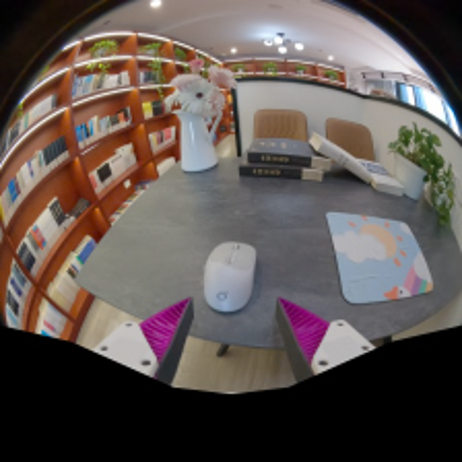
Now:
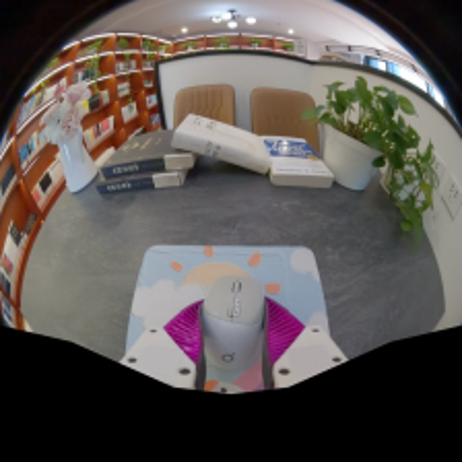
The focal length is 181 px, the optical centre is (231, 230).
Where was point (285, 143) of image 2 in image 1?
[371, 164]
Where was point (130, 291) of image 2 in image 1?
[327, 238]
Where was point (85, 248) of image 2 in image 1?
[252, 210]
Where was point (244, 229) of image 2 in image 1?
[375, 210]
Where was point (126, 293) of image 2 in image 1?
[324, 240]
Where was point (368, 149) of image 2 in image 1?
[420, 170]
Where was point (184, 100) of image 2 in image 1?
[262, 120]
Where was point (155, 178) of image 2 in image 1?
[304, 171]
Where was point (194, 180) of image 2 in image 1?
[328, 179]
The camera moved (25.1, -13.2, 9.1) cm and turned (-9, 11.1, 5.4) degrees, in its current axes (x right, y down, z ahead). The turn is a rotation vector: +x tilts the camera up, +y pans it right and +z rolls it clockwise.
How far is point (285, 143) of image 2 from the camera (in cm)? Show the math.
Same point in image 1: (371, 164)
Lens distortion: too large to triangulate
Estimated depth ≈ 43.4 cm
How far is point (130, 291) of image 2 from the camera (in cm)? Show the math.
Same point in image 1: (327, 238)
Lens distortion: too large to triangulate
Estimated depth ≈ 21.7 cm
